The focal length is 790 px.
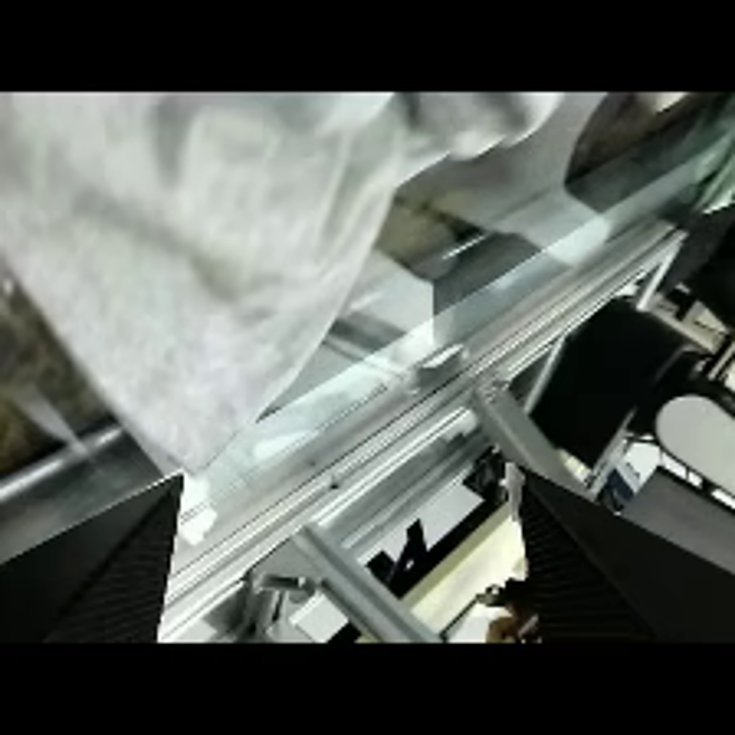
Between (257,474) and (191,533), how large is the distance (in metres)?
0.04

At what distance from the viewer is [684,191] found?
2.369ft

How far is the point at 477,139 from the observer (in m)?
0.35

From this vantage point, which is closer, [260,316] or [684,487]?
[260,316]

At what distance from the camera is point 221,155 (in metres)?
0.26

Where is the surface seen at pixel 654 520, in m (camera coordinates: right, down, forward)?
(0.704, 0.317, 1.778)

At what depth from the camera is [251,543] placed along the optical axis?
432 millimetres

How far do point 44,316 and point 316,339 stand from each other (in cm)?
15.6

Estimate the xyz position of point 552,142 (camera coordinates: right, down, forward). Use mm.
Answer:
(123, -139, 460)

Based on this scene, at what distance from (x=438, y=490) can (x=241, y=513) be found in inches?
10.61

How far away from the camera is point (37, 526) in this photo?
0.979 ft

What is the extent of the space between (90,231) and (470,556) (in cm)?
67.0

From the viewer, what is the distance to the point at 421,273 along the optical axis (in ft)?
1.39

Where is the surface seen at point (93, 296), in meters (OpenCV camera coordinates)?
(-0.079, -0.026, 0.250)

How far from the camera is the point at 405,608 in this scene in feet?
1.48

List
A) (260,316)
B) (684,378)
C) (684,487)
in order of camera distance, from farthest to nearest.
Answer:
1. (684,487)
2. (684,378)
3. (260,316)

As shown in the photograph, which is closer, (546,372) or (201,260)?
(201,260)

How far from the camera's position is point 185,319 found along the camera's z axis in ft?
0.95

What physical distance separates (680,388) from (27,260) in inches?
20.66

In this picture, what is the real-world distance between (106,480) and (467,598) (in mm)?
758

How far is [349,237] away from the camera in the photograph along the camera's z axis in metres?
0.35

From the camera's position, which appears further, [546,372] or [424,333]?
[546,372]

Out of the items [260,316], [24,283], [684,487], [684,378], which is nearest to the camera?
[24,283]
